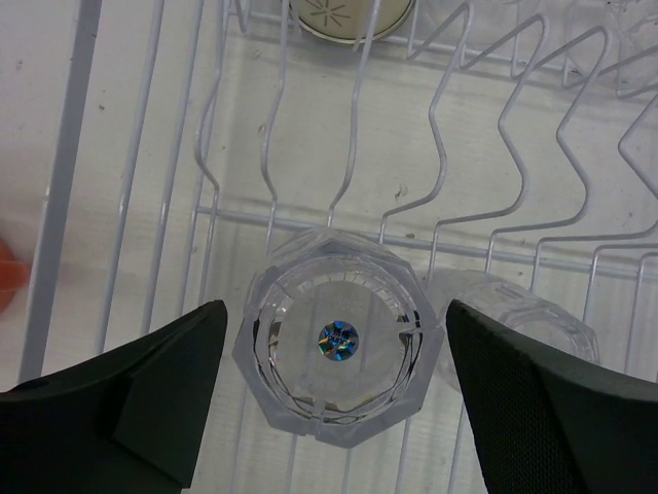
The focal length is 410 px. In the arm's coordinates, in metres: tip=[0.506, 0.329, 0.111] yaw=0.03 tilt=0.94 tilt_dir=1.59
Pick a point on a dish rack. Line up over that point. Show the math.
Dish rack: at (124, 196)
Going straight down, the gripper lands at: (333, 302)
Error right in the picture ≈ -0.122 m
Error up in the picture ≈ 0.057 m
Picture right, in the arm's axes = (cos(yaw), sin(yaw)) = (cos(0.03), sin(0.03)) = (1.000, 0.030)
Picture up, in the arm's axes = (-sin(yaw), cos(yaw)) = (-0.030, 1.000)
Move = error right * picture right + error up * picture up = -0.122 * (1.000, 0.030) + 0.057 * (-0.030, 1.000) = (-0.124, 0.053) m
New position = tip + move = (0.506, 0.329) + (-0.124, 0.053) = (0.382, 0.382) m
Length of the move = sqrt((-0.124)^2 + 0.053^2) = 0.135 m
Lined up already (within 0.02 m)? 0.135 >= 0.02, so no
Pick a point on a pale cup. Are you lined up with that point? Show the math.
Pale cup: at (350, 15)
Going straight down, the gripper lands at: (333, 302)
Error right in the picture ≈ 0.008 m
Error up in the picture ≈ 0.137 m
Picture right, in the arm's axes = (cos(yaw), sin(yaw)) = (cos(0.03), sin(0.03)) = (1.000, 0.030)
Picture up, in the arm's axes = (-sin(yaw), cos(yaw)) = (-0.030, 1.000)
Move = error right * picture right + error up * picture up = 0.008 * (1.000, 0.030) + 0.137 * (-0.030, 1.000) = (0.004, 0.137) m
New position = tip + move = (0.506, 0.329) + (0.004, 0.137) = (0.510, 0.466) m
Length of the move = sqrt(0.004^2 + 0.137^2) = 0.137 m
Lined up (within 0.02 m)? 0.137 >= 0.02, so no
